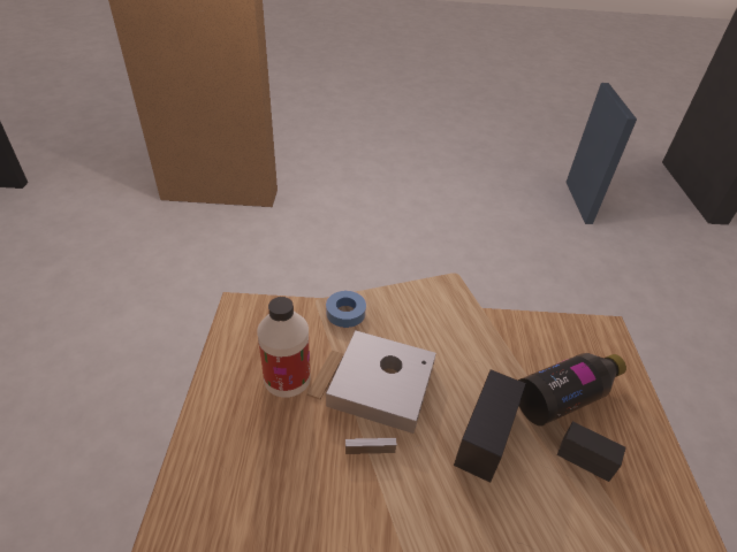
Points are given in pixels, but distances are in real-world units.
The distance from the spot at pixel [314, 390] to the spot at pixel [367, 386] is 3 inches.
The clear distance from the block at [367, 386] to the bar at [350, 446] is 1 inch.
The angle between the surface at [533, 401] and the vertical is 0°.
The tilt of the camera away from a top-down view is 48°.
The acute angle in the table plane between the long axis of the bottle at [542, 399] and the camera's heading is 62°.
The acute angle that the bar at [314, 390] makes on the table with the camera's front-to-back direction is 18°.
